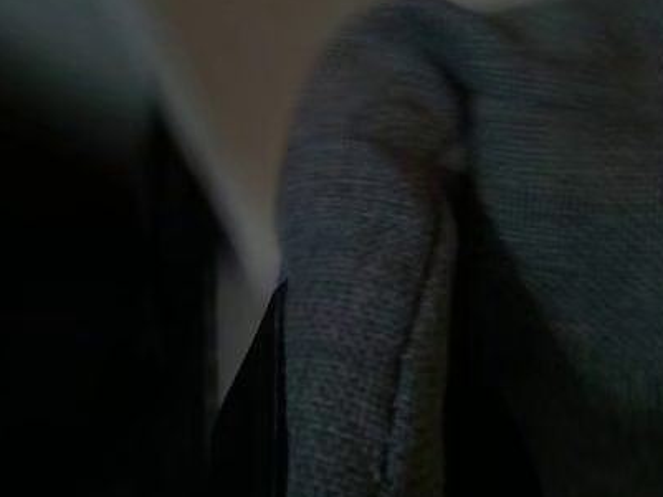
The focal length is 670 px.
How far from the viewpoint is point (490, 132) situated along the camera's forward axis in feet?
0.29

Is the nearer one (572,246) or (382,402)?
(382,402)

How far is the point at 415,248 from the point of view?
0.07 metres

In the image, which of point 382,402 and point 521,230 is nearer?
point 382,402

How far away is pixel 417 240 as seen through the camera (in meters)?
0.07

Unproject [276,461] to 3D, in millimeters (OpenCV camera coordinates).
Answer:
(-5, 20, 64)

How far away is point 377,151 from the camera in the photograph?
0.08 metres

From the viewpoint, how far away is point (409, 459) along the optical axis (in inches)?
2.47

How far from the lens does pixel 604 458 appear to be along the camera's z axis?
0.09m

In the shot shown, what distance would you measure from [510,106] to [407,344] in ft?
0.13

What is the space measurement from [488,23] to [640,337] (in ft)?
0.15

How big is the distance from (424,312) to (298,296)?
0.042ft

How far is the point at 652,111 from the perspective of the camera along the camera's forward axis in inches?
3.59

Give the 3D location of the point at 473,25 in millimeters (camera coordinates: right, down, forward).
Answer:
(19, -31, 92)

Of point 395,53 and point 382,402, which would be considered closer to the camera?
point 382,402

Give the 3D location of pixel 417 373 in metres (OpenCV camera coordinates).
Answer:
(0.008, 0.012, 0.065)

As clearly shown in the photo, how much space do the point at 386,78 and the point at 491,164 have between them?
0.02 m

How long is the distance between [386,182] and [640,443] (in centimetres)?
5.1

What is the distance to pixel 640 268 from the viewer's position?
85mm

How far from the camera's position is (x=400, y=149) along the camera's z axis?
0.08m
